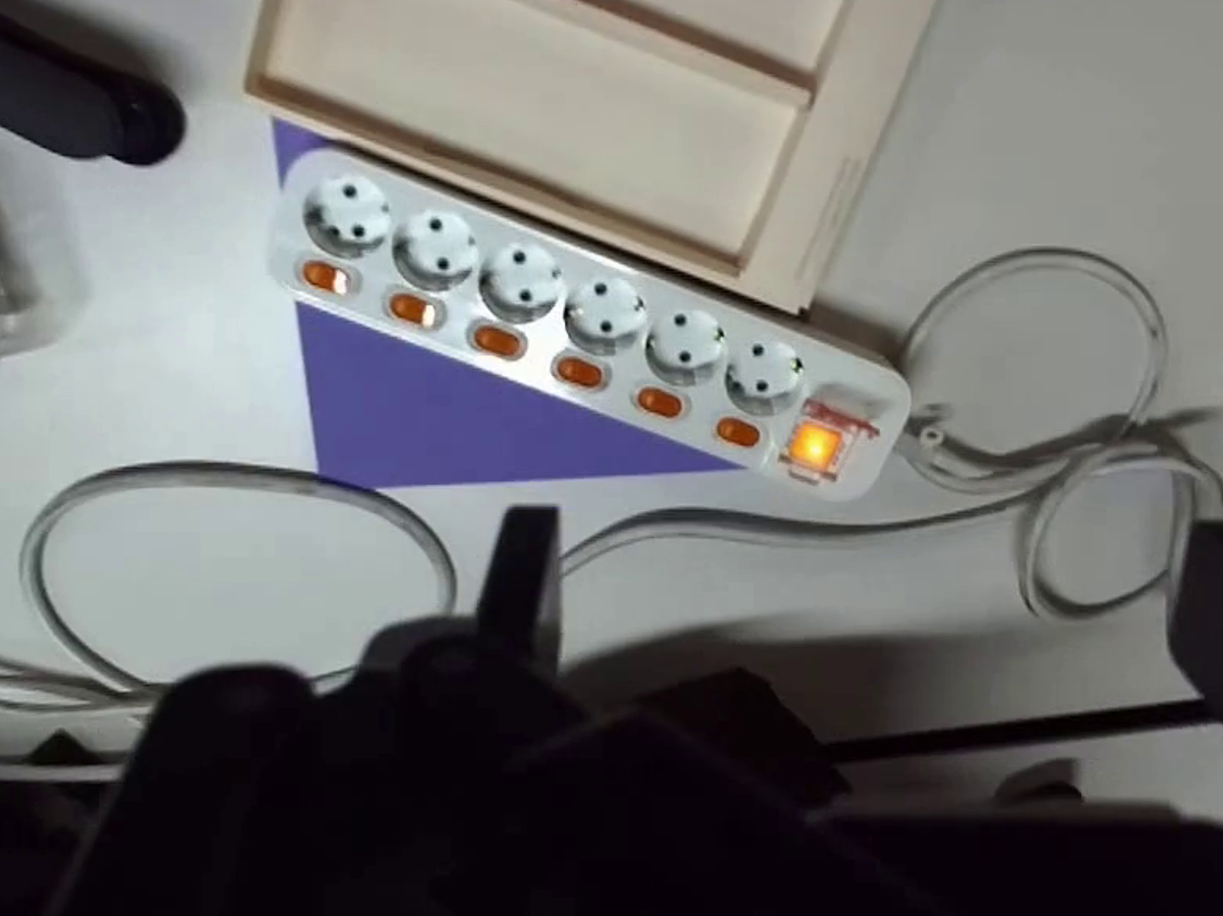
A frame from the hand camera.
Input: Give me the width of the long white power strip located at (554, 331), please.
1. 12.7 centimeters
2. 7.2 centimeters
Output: 2
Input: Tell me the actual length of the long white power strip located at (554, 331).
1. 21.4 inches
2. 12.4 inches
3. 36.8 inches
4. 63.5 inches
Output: 2
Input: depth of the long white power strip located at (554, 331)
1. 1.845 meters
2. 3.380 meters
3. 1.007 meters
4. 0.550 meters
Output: 4
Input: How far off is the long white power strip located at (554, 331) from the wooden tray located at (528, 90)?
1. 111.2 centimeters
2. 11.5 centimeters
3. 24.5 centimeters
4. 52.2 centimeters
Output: 2
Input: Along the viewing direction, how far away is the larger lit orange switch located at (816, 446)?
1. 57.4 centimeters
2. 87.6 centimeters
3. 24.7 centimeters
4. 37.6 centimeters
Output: 1
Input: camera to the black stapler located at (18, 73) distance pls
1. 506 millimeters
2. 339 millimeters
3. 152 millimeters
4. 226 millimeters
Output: 1
